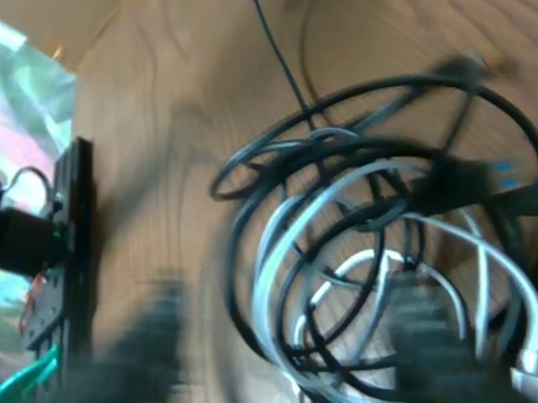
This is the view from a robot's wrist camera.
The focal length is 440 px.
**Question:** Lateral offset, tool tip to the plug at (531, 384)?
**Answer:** right by 95 millimeters

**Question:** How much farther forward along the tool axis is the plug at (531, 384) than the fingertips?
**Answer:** 43 millimeters

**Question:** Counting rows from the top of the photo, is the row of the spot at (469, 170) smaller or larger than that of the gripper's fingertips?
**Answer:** smaller

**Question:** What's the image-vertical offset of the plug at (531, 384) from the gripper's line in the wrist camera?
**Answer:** down by 75 millimeters

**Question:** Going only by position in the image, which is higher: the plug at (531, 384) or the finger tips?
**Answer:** the finger tips

